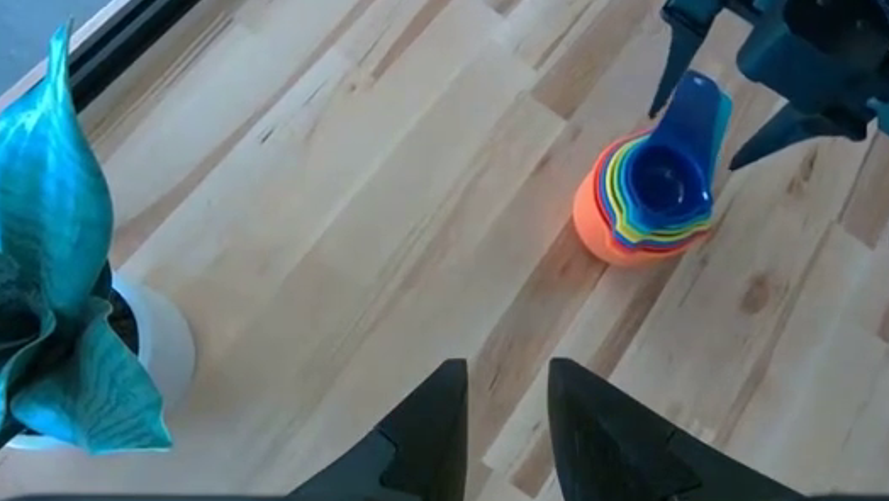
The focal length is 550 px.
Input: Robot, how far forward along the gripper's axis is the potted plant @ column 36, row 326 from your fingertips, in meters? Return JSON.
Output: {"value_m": 0.097}
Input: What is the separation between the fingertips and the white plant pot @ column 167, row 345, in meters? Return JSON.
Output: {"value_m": 0.272}
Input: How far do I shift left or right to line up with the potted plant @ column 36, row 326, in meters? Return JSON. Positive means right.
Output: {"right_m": -0.177}
